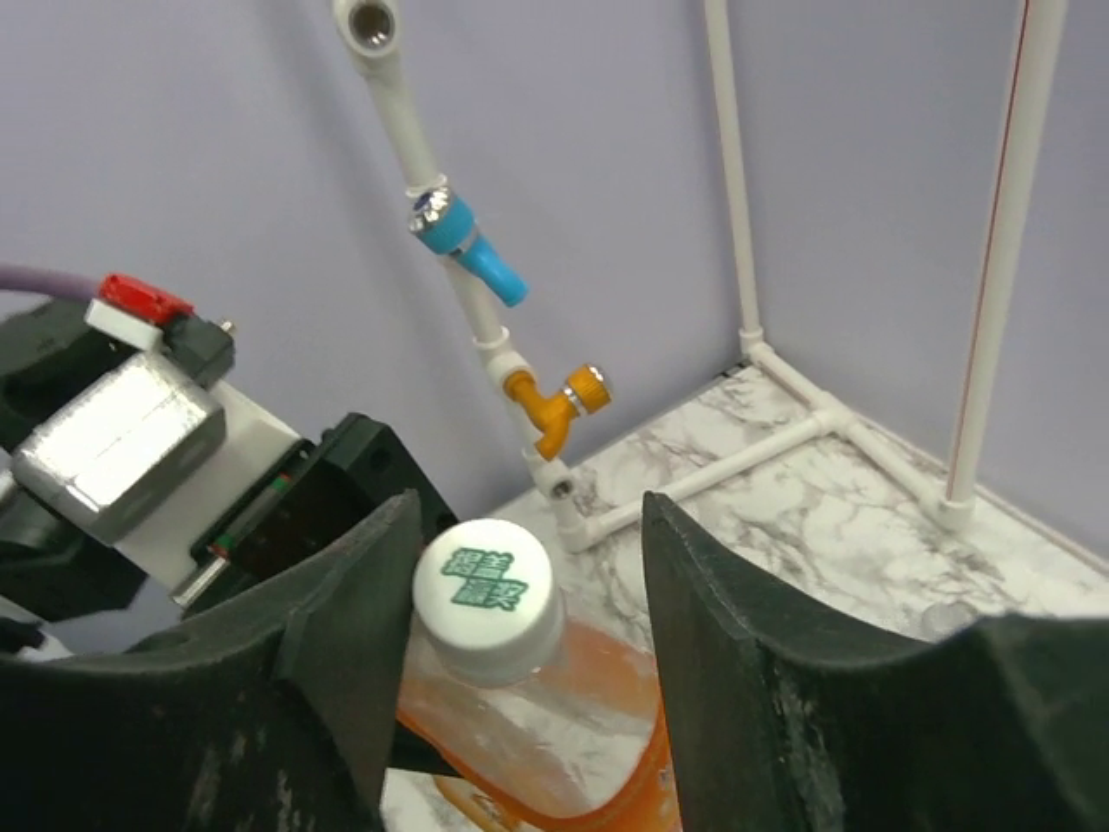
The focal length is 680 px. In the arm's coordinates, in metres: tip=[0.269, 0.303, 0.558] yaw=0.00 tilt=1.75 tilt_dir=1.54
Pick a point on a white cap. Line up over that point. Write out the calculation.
White cap: at (487, 597)
Going straight down, the gripper lands at: (578, 631)
Gap right in the image ≈ -0.009 m
Gap up in the image ≈ -0.020 m (measured parallel to the ground, though from here the point appears above the landing spot)
Image right, in the arm's axes = (cos(yaw), sin(yaw)) = (cos(0.00), sin(0.00)) = (1.000, 0.000)
Image up, in the arm's axes = (-sin(yaw), cos(yaw)) = (0.000, 1.000)
Move = gap right · image right + gap up · image up = -0.009 · (1.000, 0.000) + (-0.020) · (0.000, 1.000) = (-0.009, -0.020) m
Goal = tip + move = (0.269, 0.303) + (-0.009, -0.020) = (0.260, 0.283) m
Distance to move = √((-0.009)² + (-0.020)²) = 0.022 m
Lined up to begin with (within 0.02 m)? 0.022 ≥ 0.02, so no
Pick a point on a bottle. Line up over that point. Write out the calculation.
Bottle: at (538, 702)
Going straight down, the gripper lands at: (578, 631)
Gap right in the image ≈ -0.012 m
Gap up in the image ≈ -0.015 m
Image right, in the arm's axes = (cos(yaw), sin(yaw)) = (cos(0.00), sin(0.00)) = (1.000, 0.000)
Image up, in the arm's axes = (-sin(yaw), cos(yaw)) = (0.000, 1.000)
Move = gap right · image right + gap up · image up = -0.012 · (1.000, 0.000) + (-0.015) · (0.000, 1.000) = (-0.012, -0.015) m
Goal = tip + move = (0.269, 0.303) + (-0.012, -0.015) = (0.257, 0.288) m
Distance to move = √((-0.012)² + (-0.015)²) = 0.019 m
Lined up to begin with (within 0.02 m)? 0.019 < 0.02, so yes
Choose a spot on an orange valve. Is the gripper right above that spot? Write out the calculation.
Orange valve: at (586, 390)
Going straight down, the gripper lands at: (578, 631)
Gap right in the image ≈ -0.024 m
Gap up in the image ≈ 0.344 m
Image right, in the arm's axes = (cos(yaw), sin(yaw)) = (cos(0.00), sin(0.00)) = (1.000, 0.000)
Image up, in the arm's axes = (-sin(yaw), cos(yaw)) = (0.000, 1.000)
Move = gap right · image right + gap up · image up = -0.024 · (1.000, 0.000) + 0.344 · (0.000, 1.000) = (-0.024, 0.344) m
Goal = tip + move = (0.269, 0.303) + (-0.024, 0.344) = (0.245, 0.647) m
Distance to move = √((-0.024)² + 0.344²) = 0.345 m
Lined up (within 0.02 m)? 0.345 ≥ 0.02, so no
